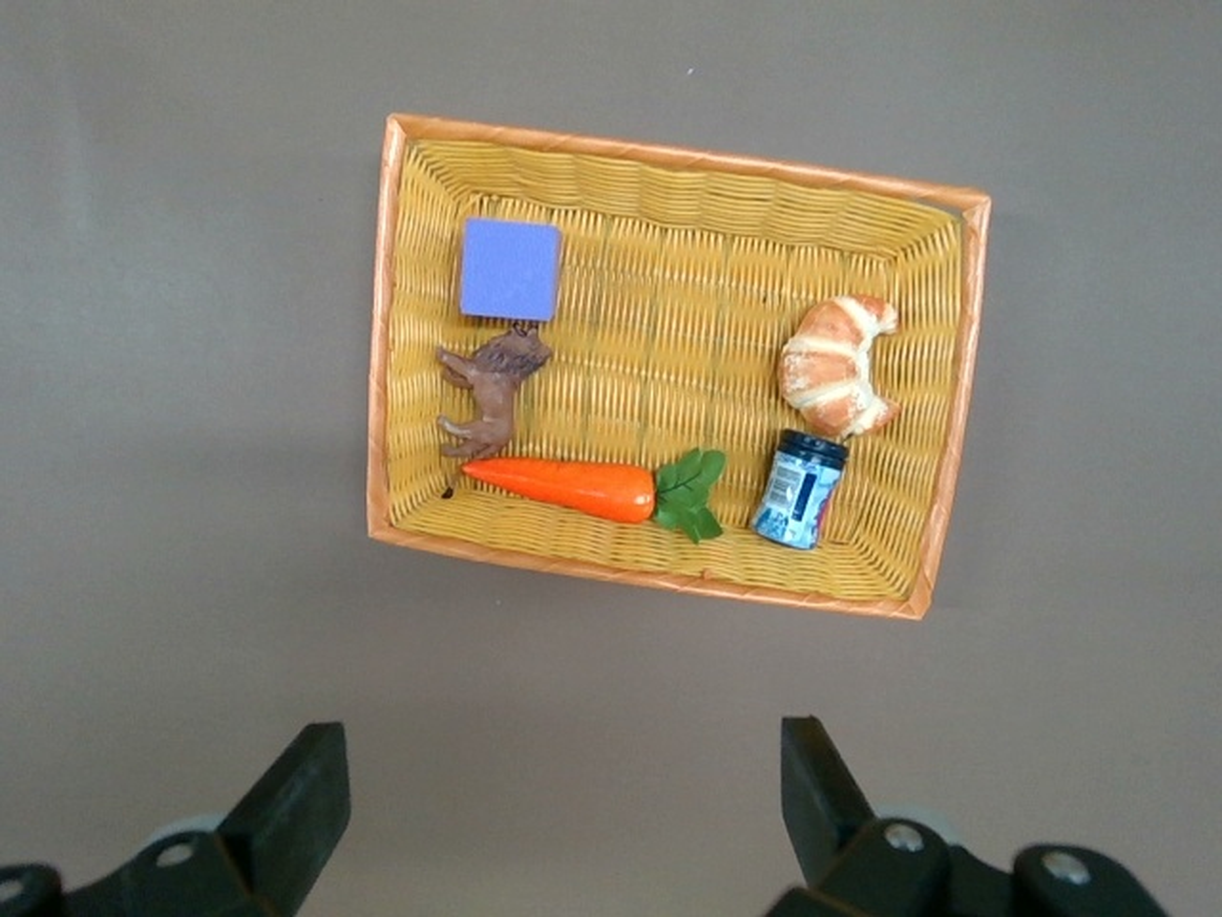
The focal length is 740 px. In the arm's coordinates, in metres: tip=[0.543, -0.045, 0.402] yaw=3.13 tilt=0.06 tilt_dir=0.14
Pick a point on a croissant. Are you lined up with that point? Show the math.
Croissant: at (825, 358)
Spot straight below the gripper: (627, 479)
Error right in the picture: about 0.136 m
Error up in the picture: about 0.085 m
Picture right, in the arm's axes = (cos(yaw), sin(yaw)) = (cos(3.13), sin(3.13)) = (-1.000, 0.012)
Picture up, in the arm's axes = (-sin(yaw), cos(yaw)) = (-0.012, -1.000)
Move = error right * picture right + error up * picture up = 0.136 * (-1.000, 0.012) + 0.085 * (-0.012, -1.000) = (-0.137, -0.083) m
New position = tip + move = (0.543, -0.045) + (-0.137, -0.083) = (0.406, -0.128) m
Length of the move = sqrt((-0.137)^2 + (-0.083)^2) = 0.160 m
Lined up (within 0.02 m)? 0.160 >= 0.02, so no
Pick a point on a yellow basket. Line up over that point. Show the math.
Yellow basket: at (697, 256)
Spot straight below the gripper: (627, 479)
Error right in the picture: about 0.051 m
Error up in the picture: about 0.159 m
Picture right, in the arm's axes = (cos(yaw), sin(yaw)) = (cos(3.13), sin(3.13)) = (-1.000, 0.012)
Picture up, in the arm's axes = (-sin(yaw), cos(yaw)) = (-0.012, -1.000)
Move = error right * picture right + error up * picture up = 0.051 * (-1.000, 0.012) + 0.159 * (-0.012, -1.000) = (-0.053, -0.158) m
New position = tip + move = (0.543, -0.045) + (-0.053, -0.158) = (0.490, -0.203) m
Length of the move = sqrt((-0.053)^2 + (-0.158)^2) = 0.167 m
Lined up before moving (within 0.02 m)? 0.167 >= 0.02, so no
